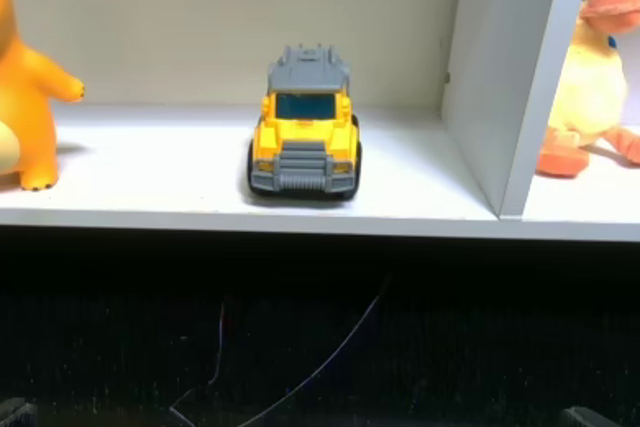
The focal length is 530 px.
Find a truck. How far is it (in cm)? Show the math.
Location: (306, 125)
Endpoints: (302, 196), (309, 48)
Span in pixels = √((309 − 302)² + (196 − 48)²) = 148 px
Actual span ≈ 8.1 cm
Depth = focal length × actual span ÷ span in pixels = 530 × 8.1 ÷ 148 = 29.0 cm
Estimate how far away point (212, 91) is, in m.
0.467
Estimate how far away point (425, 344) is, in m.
0.345
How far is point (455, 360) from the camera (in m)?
0.332
